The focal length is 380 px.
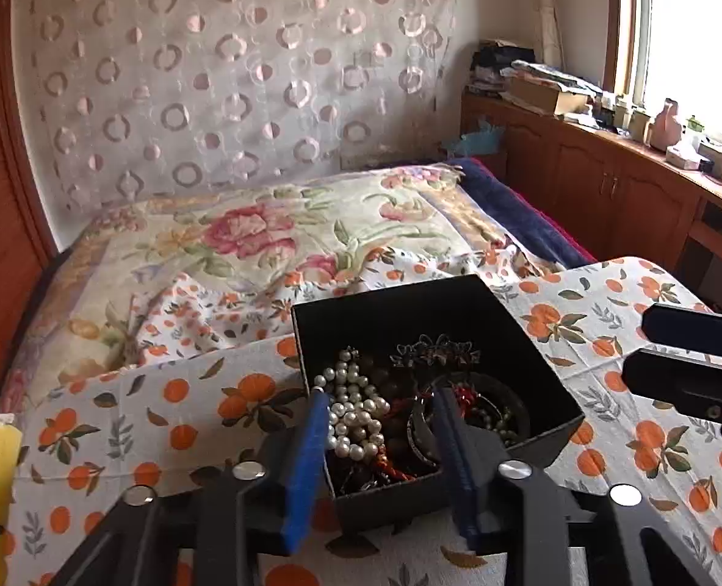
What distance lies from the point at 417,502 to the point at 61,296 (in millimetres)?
935

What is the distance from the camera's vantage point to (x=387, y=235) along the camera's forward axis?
0.961 m

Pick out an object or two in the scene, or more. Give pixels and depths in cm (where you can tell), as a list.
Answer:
- bedspread [606,435]: 19.8 cm
- black open box [511,346]: 21.2 cm
- white pearl necklace [356,410]

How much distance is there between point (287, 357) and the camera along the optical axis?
27.0 cm

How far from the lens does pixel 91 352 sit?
58.1 cm

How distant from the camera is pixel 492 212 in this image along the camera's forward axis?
1.105 metres

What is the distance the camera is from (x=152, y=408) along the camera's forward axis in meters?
0.232

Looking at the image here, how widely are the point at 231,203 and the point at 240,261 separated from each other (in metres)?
0.366

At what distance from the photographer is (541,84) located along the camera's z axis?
139.8cm

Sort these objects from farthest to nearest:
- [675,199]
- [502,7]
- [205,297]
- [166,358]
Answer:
[502,7] > [675,199] > [205,297] > [166,358]

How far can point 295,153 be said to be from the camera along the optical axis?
1.923m

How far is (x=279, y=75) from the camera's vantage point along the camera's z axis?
165.0 cm

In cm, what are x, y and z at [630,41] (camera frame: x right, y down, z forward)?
(133.8, -131.2, 121.3)

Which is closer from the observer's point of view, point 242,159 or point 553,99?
point 553,99

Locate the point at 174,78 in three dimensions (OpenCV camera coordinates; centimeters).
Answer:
(-93.3, -105.8, 146.8)

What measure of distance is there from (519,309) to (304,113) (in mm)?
1842

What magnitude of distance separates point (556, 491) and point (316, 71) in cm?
203.2

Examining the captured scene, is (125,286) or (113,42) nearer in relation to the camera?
(125,286)
